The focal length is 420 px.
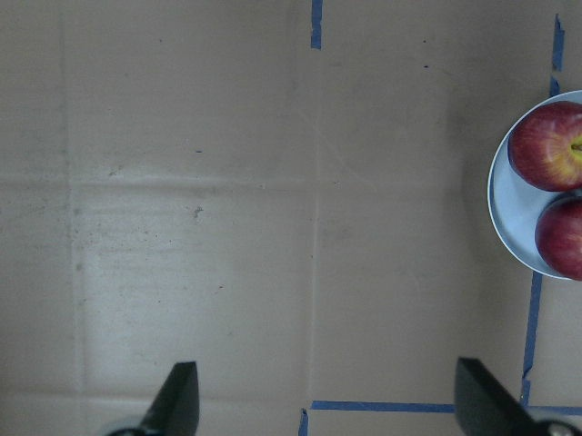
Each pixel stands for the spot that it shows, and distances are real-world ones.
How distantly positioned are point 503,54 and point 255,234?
29.8 cm

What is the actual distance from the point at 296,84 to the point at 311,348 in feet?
0.890

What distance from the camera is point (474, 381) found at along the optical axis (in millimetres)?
129

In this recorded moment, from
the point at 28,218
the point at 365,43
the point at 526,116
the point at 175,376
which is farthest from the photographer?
the point at 28,218

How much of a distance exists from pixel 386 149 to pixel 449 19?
13.5cm

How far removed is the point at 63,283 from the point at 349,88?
1.167ft

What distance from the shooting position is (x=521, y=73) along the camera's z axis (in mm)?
406

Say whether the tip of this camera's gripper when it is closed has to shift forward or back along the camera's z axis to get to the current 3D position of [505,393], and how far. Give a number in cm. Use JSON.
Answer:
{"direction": "back", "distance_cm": 4.1}

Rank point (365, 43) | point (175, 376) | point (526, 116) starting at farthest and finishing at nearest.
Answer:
point (365, 43) → point (526, 116) → point (175, 376)

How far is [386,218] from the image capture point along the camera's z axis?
0.428 m

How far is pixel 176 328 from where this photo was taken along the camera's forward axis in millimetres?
447

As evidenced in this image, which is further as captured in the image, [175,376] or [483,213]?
[483,213]

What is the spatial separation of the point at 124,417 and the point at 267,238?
10.07 inches

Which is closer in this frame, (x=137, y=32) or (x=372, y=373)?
(x=137, y=32)

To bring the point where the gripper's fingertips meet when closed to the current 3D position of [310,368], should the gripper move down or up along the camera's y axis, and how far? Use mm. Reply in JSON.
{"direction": "down", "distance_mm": 101}

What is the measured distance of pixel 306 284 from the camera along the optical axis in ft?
1.440

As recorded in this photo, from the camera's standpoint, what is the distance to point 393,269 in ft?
1.428

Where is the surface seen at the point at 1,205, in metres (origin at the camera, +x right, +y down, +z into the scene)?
(-0.298, -0.014, 0.431)

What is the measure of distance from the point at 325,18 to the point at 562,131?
23.2cm

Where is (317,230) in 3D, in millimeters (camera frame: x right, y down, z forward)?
(26, 11, 431)

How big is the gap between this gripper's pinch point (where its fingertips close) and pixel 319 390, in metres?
0.320

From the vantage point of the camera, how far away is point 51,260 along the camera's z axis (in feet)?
1.437

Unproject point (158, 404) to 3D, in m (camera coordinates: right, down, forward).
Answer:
(-0.037, 0.051, 0.117)

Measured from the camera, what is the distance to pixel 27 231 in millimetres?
434

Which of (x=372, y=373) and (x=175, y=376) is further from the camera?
(x=372, y=373)

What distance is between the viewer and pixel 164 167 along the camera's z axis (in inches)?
16.70

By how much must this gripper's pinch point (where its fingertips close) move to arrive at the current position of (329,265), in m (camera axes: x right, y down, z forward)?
(0.026, -0.010, 0.275)
